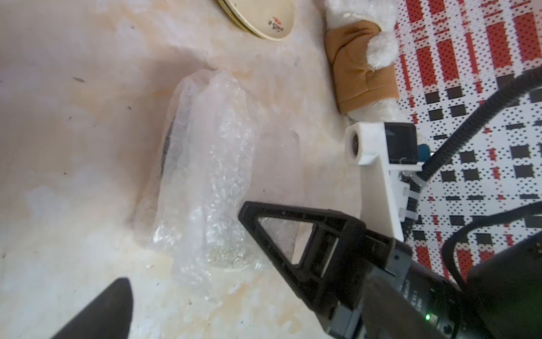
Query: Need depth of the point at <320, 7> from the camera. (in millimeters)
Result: About 473 mm.
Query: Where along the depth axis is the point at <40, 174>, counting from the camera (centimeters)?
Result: About 13.9 cm.
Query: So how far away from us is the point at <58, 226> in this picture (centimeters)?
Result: About 14.5 cm.
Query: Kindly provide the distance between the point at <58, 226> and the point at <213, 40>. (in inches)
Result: About 7.6 in.
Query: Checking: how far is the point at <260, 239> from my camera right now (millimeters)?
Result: About 210 mm.
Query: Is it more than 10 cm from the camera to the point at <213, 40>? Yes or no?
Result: Yes.
